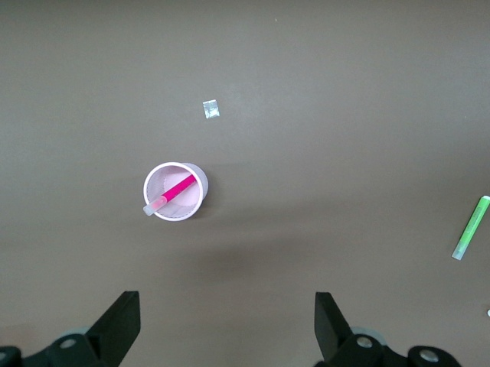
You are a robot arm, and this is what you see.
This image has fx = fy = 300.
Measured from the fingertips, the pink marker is 321 mm away.
